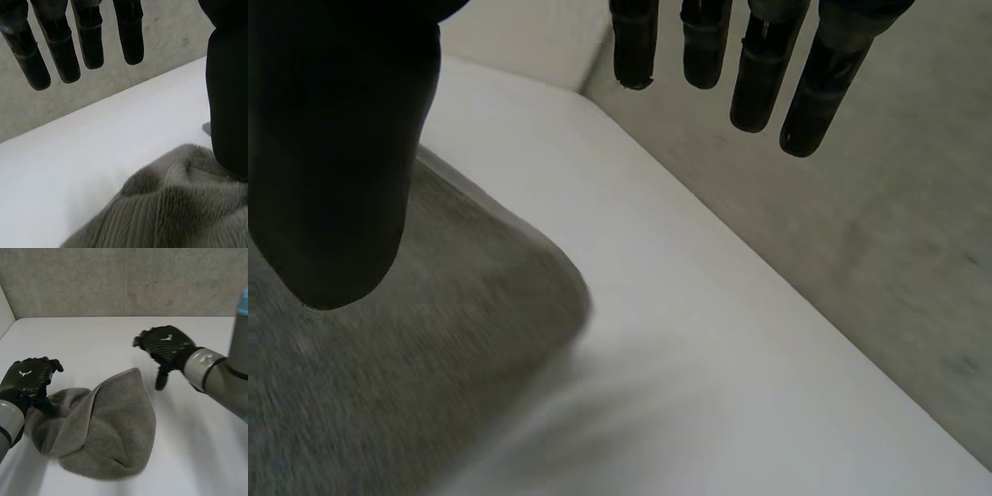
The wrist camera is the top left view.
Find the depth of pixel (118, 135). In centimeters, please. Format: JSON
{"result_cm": 50.2}
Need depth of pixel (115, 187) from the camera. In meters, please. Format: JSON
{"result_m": 0.344}
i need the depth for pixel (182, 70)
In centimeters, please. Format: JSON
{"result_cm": 76.6}
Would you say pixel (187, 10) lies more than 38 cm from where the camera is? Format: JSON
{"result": true}
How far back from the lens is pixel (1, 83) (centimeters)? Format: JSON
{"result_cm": 68.0}
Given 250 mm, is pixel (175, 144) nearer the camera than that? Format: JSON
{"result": false}
